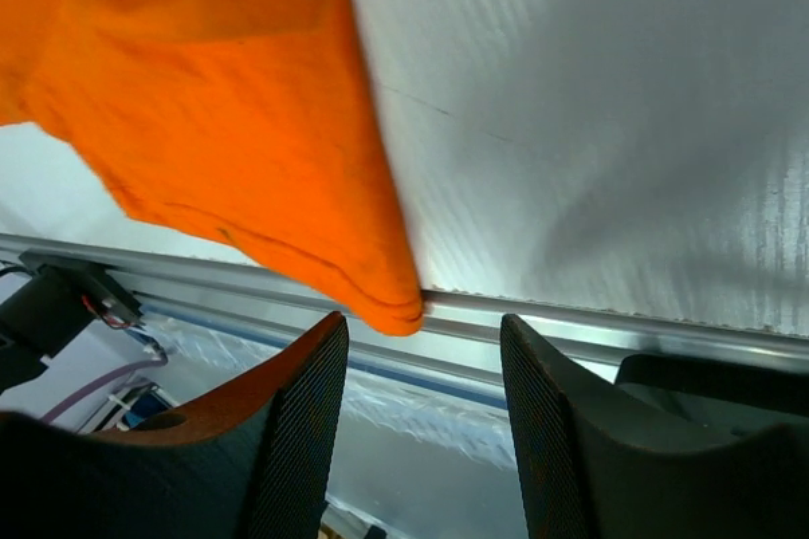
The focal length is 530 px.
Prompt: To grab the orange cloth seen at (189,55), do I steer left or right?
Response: Left.

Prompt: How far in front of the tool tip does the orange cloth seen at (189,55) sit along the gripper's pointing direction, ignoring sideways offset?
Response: Around 49 millimeters.

